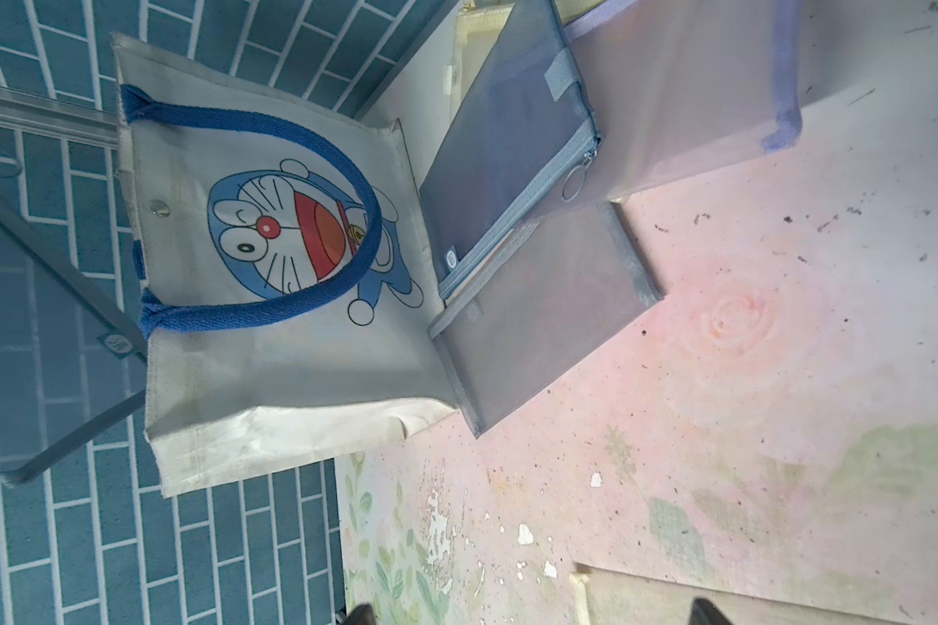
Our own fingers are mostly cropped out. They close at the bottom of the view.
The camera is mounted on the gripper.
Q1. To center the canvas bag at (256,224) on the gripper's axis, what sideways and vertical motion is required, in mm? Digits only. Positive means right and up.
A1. [-213, 32]

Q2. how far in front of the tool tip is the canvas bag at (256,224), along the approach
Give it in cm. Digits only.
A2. 29.3

